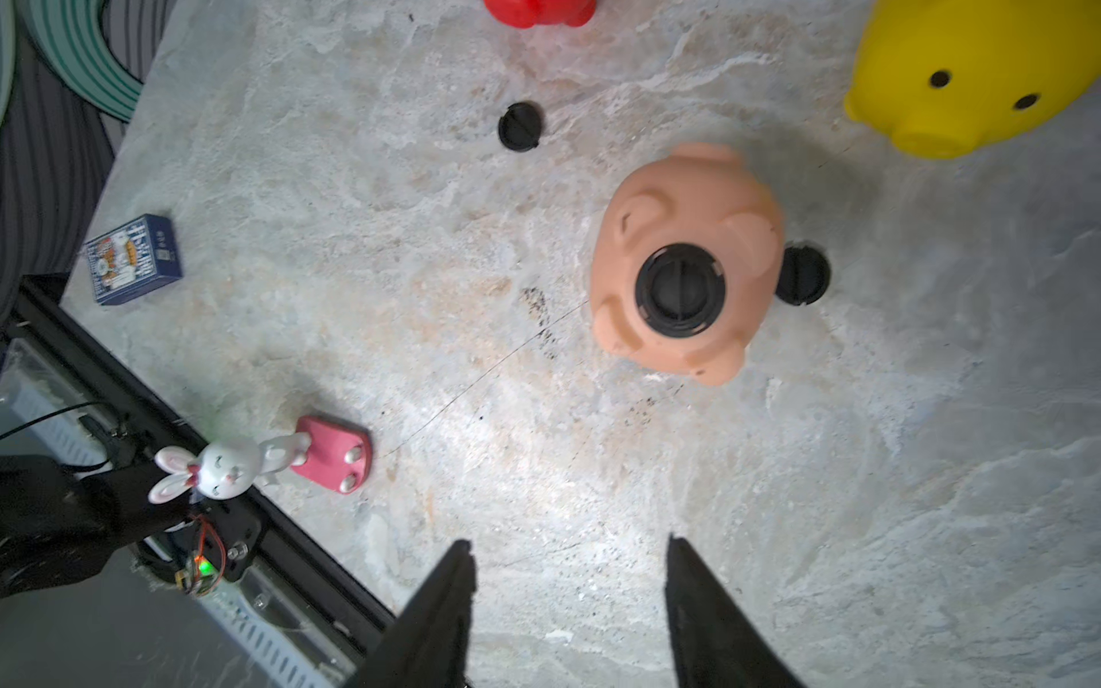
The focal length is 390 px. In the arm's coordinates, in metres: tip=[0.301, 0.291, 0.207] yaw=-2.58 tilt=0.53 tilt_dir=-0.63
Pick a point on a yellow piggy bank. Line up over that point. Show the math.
Yellow piggy bank: at (969, 70)
Going straight down, the gripper lands at: (618, 418)
Offset right in the image ≈ 0.163 m
Offset up in the image ≈ 0.168 m
Image right, in the arm's axes = (cos(yaw), sin(yaw)) = (cos(-2.58), sin(-2.58)) = (-0.846, -0.533)
Image up, in the arm's axes = (-sin(yaw), cos(yaw)) = (0.533, -0.846)
Move = offset right × image right + offset up × image up = 0.163 × (-0.846, -0.533) + 0.168 × (0.533, -0.846) = (-0.048, -0.229) m
Target = tip + move = (0.301, 0.291) + (-0.048, -0.229) = (0.253, 0.062) m
Length of the move = √((-0.048)² + (-0.229)²) = 0.234 m
Already lined up (within 0.02 m)? 0.234 ≥ 0.02, so no
